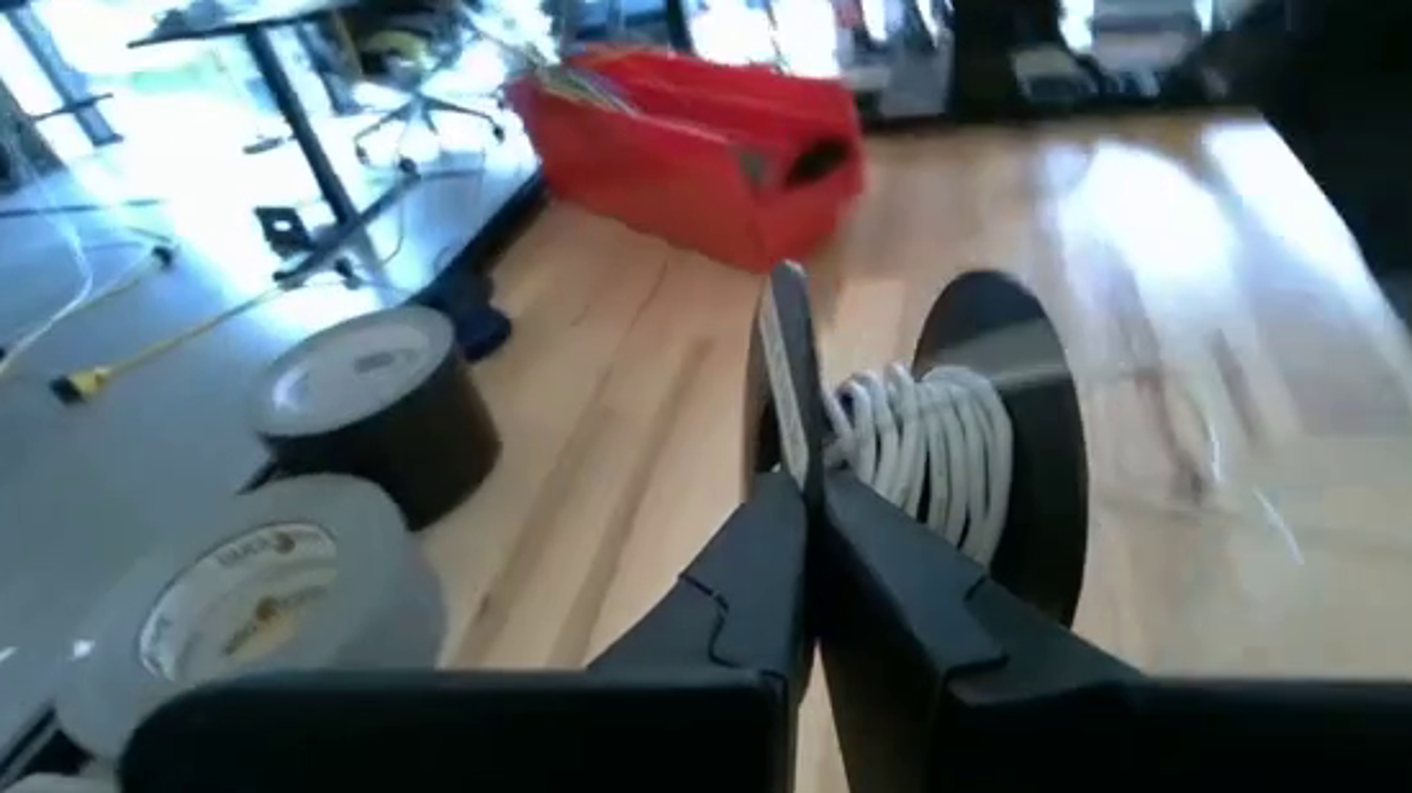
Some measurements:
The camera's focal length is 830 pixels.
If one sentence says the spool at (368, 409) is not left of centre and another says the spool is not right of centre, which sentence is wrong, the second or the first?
the first

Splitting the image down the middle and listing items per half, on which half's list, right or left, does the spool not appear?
right

